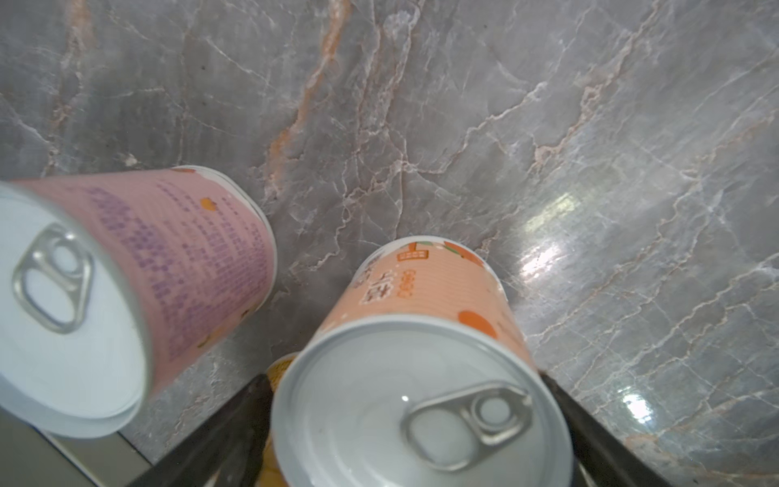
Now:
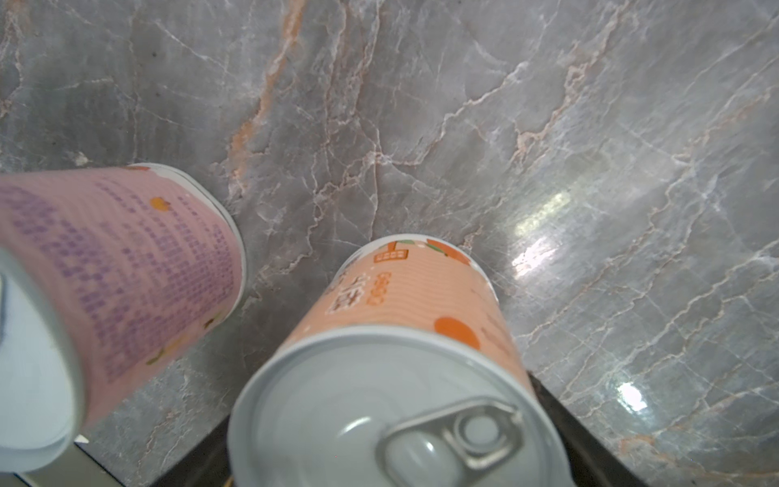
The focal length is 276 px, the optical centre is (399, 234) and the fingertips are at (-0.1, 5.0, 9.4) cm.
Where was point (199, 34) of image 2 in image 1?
[244, 50]
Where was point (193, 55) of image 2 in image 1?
[238, 69]
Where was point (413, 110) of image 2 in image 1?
[439, 123]
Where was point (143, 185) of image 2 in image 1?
[193, 186]
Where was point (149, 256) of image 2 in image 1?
[202, 251]
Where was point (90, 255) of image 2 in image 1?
[158, 249]
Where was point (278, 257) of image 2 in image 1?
[308, 255]
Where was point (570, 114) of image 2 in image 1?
[585, 131]
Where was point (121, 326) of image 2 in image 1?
[181, 312]
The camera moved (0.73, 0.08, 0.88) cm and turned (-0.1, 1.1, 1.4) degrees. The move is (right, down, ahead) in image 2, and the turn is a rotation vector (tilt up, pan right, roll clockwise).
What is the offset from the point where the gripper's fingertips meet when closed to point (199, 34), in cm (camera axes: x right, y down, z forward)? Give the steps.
Match in image 1: (244, 50)
Lens distortion: small
Corrected for the turn = (244, 50) rotated by (0.1, -1.1, -1.4) degrees = (232, 51)
Parallax in x = 232 − 199 = 33 px
Pixels from centre = 232 − 399 = -167 px
Depth = (focal length × move right − pixels from centre × move ahead) ÷ parallax = (276 × 0.73 − (-167) × 0.88) ÷ 33 = (201.48 − (-146.96)) ÷ 33 = 348.44 ÷ 33 = 10.6 cm
Right of the camera ≈ -7.8 cm
Down from the camera ≈ -7.2 cm
From the fingertips = (right, down, depth) − fingertips = (-7.8, -7.2, 10.6) − (-0.1, 5.0, 9.4) = (-7.7, -12.2, 1.2) cm
Between the fingers? no
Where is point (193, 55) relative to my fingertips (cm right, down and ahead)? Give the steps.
Match in image 1: (238, 69)
Lens distortion: small
Corrected for the turn = (238, 69) rotated by (0.1, -1.1, -1.4) degrees = (227, 71)
Parallax in x = 227 − 193 = 34 px
Pixels from centre = 227 − 399 = -172 px
Depth = (focal length × move right − pixels from centre × move ahead) ÷ parallax = (276 × 0.73 − (-172) × 0.88) ÷ 34 = (201.48 − (-151.36)) ÷ 34 = 352.84 ÷ 34 = 10.4 cm
Right of the camera ≈ -7.9 cm
Down from the camera ≈ -6.3 cm
From the fingertips = (right, down, depth) − fingertips = (-7.9, -6.3, 10.4) − (-0.1, 5.0, 9.4) = (-7.8, -11.3, 1.0) cm
Between the fingers? no
